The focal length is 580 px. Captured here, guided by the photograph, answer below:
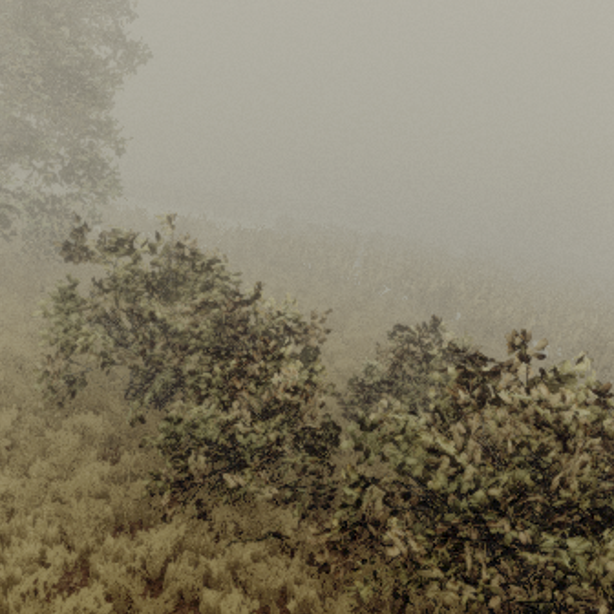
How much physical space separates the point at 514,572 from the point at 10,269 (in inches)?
724

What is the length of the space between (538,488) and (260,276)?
1964 centimetres

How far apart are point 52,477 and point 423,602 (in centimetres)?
526

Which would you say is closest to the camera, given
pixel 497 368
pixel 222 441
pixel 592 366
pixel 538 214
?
pixel 497 368

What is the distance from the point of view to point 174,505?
7.33m

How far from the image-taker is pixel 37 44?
15.8 metres

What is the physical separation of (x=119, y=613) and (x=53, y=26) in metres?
15.6

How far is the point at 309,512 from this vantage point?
28.3 ft

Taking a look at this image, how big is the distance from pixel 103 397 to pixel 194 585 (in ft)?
14.4

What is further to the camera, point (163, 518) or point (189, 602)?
point (163, 518)

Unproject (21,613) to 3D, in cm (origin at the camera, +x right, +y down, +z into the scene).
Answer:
(-266, 286, 589)

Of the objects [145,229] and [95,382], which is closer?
[95,382]

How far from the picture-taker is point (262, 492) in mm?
7973

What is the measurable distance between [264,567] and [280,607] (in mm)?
543

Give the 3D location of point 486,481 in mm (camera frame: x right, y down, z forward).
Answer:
(2016, 1923, 6423)

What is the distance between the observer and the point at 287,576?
7.07 m

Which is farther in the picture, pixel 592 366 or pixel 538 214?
pixel 538 214

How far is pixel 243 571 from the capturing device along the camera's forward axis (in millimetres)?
6991

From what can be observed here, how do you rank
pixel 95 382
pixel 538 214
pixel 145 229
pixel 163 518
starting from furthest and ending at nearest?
pixel 538 214 > pixel 145 229 > pixel 95 382 > pixel 163 518

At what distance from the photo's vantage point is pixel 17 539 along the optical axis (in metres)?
7.24

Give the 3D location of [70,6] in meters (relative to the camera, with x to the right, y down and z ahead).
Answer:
(-6.87, -8.85, 17.42)

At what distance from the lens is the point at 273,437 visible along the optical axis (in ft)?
24.6

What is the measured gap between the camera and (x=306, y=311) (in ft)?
69.0
